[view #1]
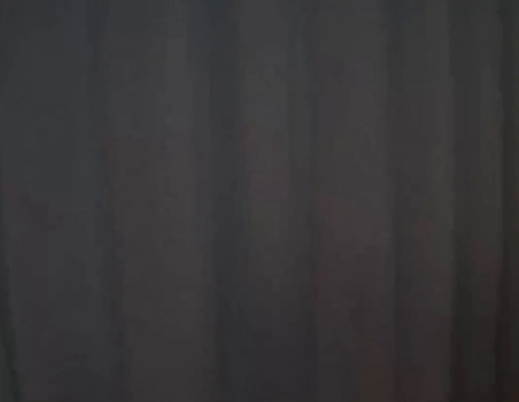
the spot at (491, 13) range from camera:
127.5 centimeters
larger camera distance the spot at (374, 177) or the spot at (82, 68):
the spot at (374, 177)
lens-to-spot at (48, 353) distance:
78.6 centimeters
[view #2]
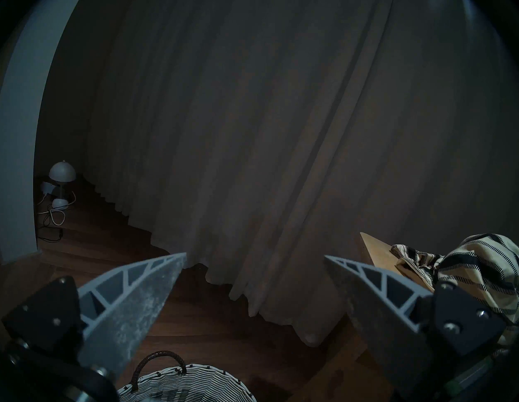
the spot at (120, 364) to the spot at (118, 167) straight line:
159.9 centimeters
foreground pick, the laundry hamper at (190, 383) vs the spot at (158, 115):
the laundry hamper at (190, 383)
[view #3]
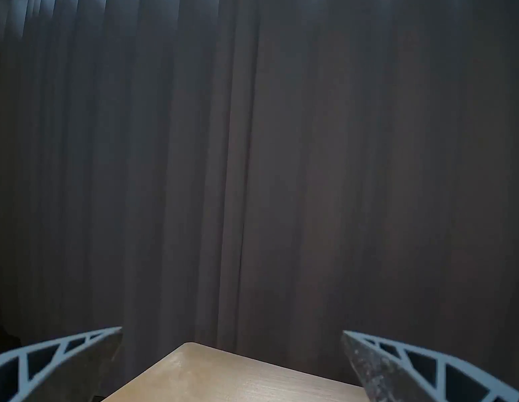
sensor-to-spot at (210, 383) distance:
52.2 centimeters
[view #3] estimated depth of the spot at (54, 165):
160.9 centimeters
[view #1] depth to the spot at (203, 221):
91.9 centimeters
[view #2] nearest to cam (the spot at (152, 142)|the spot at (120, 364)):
the spot at (120, 364)
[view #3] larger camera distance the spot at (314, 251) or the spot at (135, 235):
the spot at (135, 235)
